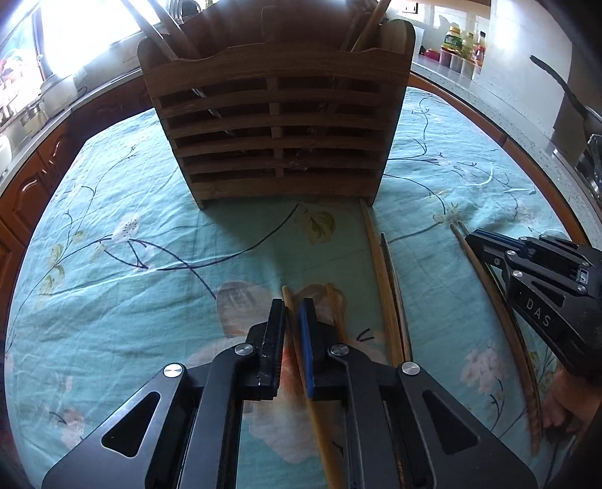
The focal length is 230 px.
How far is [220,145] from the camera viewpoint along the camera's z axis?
0.424ft

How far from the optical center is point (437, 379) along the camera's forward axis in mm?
96

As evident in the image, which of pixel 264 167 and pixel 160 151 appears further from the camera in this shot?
pixel 160 151

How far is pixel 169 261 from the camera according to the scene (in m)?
0.146

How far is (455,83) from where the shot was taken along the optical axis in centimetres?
32.9

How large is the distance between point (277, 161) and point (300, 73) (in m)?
0.059

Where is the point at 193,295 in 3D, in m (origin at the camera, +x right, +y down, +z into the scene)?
(-0.059, 0.030, 0.131)

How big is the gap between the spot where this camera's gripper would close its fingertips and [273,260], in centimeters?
3.2

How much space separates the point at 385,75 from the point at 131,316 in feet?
0.682

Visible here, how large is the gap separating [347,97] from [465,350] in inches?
6.48

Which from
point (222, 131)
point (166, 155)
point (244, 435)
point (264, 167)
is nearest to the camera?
point (244, 435)

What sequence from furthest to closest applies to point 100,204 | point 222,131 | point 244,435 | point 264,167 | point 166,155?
point 166,155, point 100,204, point 264,167, point 222,131, point 244,435

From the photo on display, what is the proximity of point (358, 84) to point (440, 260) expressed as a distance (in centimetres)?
12.6

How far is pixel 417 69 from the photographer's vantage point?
0.428 meters

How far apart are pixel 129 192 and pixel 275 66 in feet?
0.626

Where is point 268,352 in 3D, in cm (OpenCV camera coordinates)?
(-0.8, 3.9, 8.1)

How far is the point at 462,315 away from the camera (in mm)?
116

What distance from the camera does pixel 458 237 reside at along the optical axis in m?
0.150

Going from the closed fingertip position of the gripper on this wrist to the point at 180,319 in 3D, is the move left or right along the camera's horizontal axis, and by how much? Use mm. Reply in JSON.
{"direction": "left", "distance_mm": 64}

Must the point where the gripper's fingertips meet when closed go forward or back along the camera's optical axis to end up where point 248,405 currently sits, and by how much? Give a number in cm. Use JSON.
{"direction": "back", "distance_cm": 3.4}

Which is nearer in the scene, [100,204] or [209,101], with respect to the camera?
[209,101]

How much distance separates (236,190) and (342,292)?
101 mm

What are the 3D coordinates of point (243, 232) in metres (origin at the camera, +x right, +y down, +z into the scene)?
(-0.032, -0.010, 0.158)

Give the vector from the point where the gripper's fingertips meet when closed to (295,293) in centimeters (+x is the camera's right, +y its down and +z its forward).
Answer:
(0.4, -0.8, 0.1)

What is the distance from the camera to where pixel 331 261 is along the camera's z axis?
143 mm

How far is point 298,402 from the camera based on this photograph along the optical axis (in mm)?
97

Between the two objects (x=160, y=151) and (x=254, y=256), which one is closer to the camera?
(x=254, y=256)
